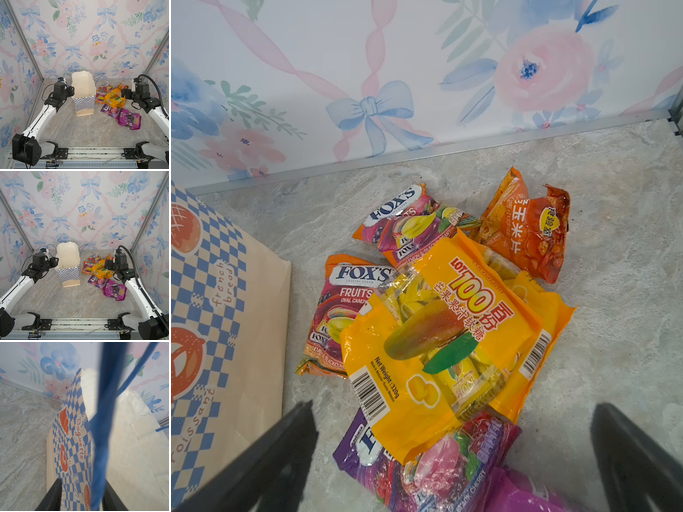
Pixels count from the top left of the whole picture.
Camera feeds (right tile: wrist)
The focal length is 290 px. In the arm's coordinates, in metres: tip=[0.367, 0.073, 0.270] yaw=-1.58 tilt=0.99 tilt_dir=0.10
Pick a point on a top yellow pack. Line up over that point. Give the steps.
Top yellow pack: pixel (445, 327)
Where the gripper would land: (486, 425)
Error right in the picture ≈ -0.031 m
Error up in the picture ≈ 0.077 m
Picture right, in the arm's axes = (cos(yaw), sin(yaw)) = (cos(-1.58), sin(-1.58)) = (-0.009, -1.000)
Picture up, in the arm's axes = (-sin(yaw), cos(yaw)) = (1.000, -0.009)
Move = error right · picture right + error up · picture up = -0.031 · (-0.009, -1.000) + 0.077 · (1.000, -0.009) = (0.077, 0.030) m
New position = tip + move = (0.367, 0.073) + (0.077, 0.030) = (0.444, 0.103) m
Length of the move = √(0.077² + 0.030²) = 0.083 m
Already lined up (within 0.02 m)? 0.083 ≥ 0.02, so no
